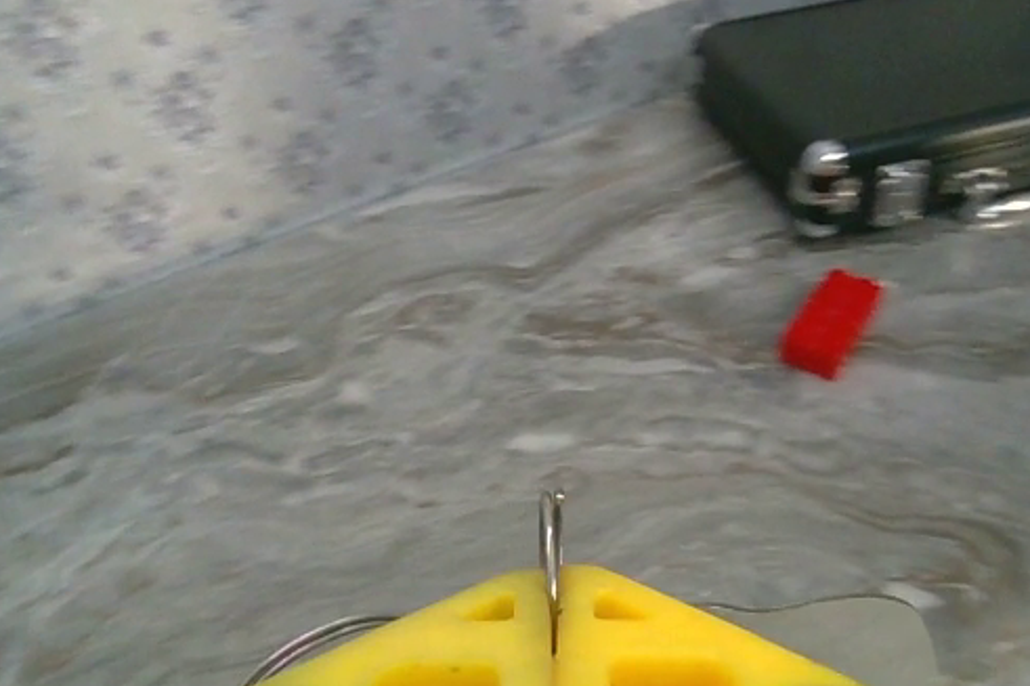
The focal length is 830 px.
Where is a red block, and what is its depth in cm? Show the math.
Position in the image: (835, 315)
Edge pixels: (803, 306), (857, 339)
Apparent size = sqrt((857 - 803)^2 + (339 - 306)^2) = 63 px
Actual size: about 3.2 cm
Distance from the camera = focal length * actual size / apparent size = 830 * 3.2 / 63 = 42.2 cm
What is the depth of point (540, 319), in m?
0.487
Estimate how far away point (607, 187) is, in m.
0.580
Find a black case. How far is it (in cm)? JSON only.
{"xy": [900, 105], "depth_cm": 49.2}
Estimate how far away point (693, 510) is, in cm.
38.0
